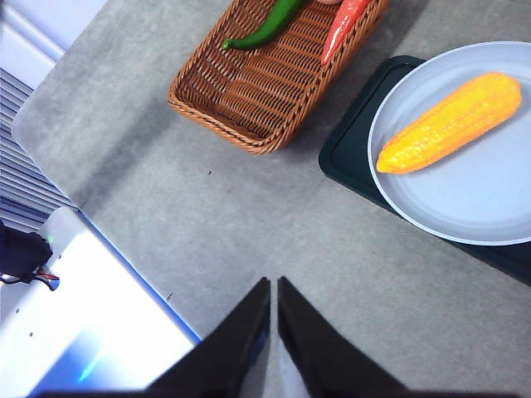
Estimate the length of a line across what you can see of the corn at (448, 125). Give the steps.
Actual span ≈ 4.2 cm
Opposite edges: (435, 105), (461, 146)
Span in pixels = √((461 - 435)² + (146 - 105)²) = 49 px
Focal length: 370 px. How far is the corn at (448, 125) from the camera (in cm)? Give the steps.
Depth = focal length · actual span / span in pixels = 370 · 4.2 / 49 = 31.7 cm
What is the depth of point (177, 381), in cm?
6.8
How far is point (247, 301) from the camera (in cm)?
10.1
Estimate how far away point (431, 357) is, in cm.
30.9
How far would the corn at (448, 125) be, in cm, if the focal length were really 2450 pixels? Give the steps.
Depth = focal length · actual span / span in pixels = 2450 · 4.2 / 49 = 210.0 cm
